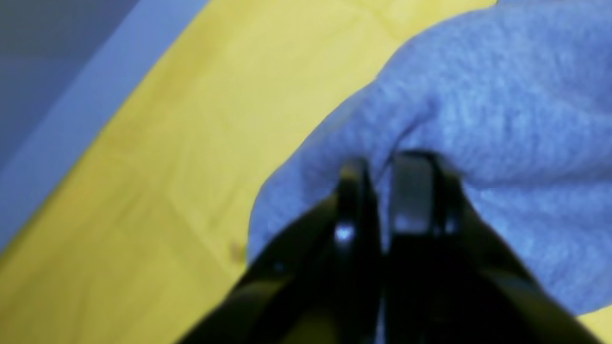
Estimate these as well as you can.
What depth does the camera see point (52, 329) at in millimetres? 451
Point (270, 165) or point (26, 76): which one is farther away from the camera? point (26, 76)
From where this photo was taken, how far away is point (202, 71) in millimetres? 440
What's the range from the camera to point (215, 165) in millimetres? 415
How far does the camera sit from point (251, 119) in millimetres? 408
How far does point (144, 198) lie from the point of view of this shot in millimetres? 440
